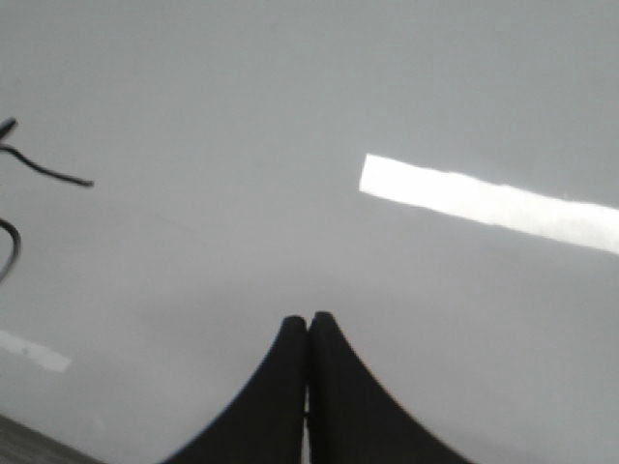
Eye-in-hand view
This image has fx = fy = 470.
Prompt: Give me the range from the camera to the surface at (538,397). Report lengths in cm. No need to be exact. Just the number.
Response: 18

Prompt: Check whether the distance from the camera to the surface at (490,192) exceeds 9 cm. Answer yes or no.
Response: yes

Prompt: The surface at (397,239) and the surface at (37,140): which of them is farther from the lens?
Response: surface at (37,140)

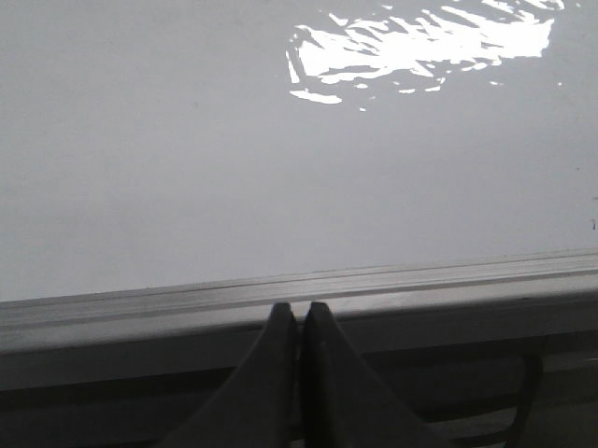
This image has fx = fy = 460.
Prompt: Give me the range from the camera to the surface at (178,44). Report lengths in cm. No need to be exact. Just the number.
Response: 20

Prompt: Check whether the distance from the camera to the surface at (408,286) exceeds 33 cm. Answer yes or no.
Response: no

